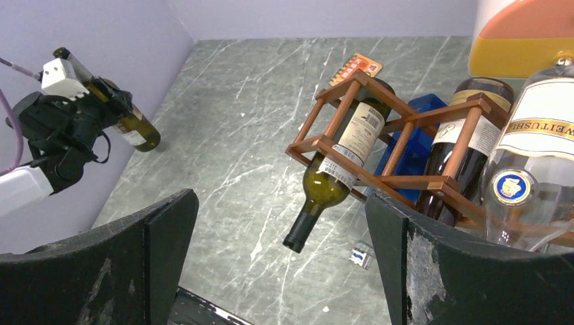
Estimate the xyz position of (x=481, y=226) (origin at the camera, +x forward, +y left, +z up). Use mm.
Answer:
(353, -229, -79)

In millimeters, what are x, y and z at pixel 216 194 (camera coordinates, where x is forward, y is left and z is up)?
(693, 179, -79)

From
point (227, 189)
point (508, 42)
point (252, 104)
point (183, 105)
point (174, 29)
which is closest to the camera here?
point (508, 42)

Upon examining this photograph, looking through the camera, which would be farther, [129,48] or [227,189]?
[129,48]

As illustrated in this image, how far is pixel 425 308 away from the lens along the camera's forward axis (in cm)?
8.4

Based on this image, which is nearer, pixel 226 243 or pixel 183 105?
pixel 226 243

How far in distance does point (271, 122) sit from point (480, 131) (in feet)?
1.547

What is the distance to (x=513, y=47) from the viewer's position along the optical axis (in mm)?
422

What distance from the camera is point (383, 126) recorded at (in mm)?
459

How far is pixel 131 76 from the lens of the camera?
2.785 feet

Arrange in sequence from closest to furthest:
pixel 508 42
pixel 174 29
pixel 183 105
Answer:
pixel 508 42
pixel 183 105
pixel 174 29

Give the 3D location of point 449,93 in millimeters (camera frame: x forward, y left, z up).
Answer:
(599, -322, 140)

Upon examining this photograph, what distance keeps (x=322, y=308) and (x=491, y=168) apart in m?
0.360

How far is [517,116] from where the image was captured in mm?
294

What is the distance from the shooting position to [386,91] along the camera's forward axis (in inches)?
16.38

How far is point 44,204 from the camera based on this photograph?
2.312ft

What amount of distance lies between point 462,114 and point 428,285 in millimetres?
339

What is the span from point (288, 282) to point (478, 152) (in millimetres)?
385

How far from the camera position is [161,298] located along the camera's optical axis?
0.110m

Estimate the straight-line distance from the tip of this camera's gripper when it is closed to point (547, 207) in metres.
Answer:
0.255

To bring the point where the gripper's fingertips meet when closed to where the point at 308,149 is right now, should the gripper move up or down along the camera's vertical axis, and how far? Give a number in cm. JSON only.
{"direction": "up", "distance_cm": 3.6}

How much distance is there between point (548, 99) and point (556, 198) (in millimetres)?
96

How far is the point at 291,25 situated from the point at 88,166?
66.9 cm

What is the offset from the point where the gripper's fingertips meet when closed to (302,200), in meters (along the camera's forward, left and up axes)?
(0.460, -0.028, -0.063)

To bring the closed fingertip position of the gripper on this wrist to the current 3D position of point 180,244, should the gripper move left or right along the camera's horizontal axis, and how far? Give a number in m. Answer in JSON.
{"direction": "left", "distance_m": 0.043}

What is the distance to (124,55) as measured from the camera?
819 millimetres

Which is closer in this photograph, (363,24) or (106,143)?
(363,24)
